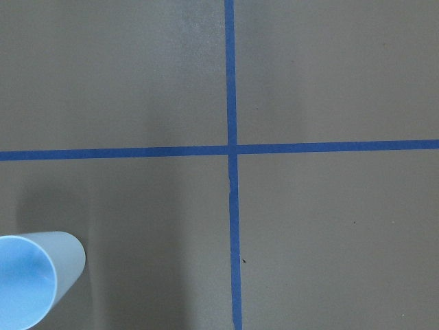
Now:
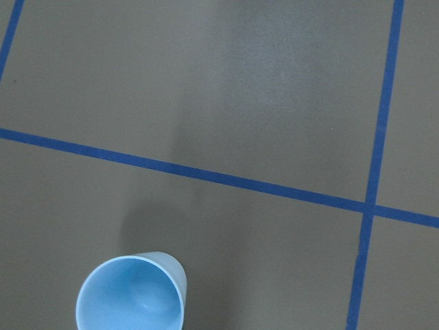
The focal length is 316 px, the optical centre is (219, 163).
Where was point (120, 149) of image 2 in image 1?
out of view
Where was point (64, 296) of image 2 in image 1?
out of view
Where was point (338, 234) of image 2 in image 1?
[210, 177]
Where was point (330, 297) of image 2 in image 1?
[214, 233]
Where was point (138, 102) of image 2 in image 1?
out of view
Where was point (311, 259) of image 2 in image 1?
[191, 205]
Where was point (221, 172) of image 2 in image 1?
[98, 147]
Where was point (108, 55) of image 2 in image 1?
out of view
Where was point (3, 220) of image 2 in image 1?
out of view
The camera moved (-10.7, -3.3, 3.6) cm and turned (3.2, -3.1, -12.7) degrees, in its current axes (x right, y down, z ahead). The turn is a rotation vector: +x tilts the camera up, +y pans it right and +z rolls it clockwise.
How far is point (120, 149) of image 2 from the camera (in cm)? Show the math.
In image 1: out of view, so can't triangulate
Estimated depth ≈ 31.7 cm
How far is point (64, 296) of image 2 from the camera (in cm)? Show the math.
In image 1: out of view, so can't triangulate
Estimated depth ≈ 30.6 cm
